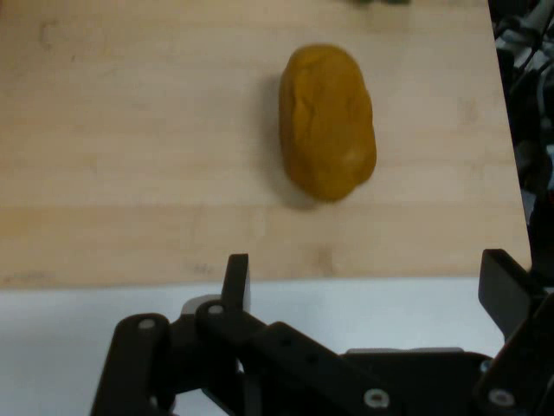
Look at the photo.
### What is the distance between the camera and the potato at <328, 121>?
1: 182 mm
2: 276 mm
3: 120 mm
2

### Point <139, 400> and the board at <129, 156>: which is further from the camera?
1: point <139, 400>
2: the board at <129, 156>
2

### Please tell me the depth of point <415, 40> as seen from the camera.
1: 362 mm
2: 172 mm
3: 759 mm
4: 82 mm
1

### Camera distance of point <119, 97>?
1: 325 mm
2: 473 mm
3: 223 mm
1

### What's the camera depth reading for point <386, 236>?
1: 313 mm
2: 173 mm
1

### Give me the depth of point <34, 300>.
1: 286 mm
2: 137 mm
1

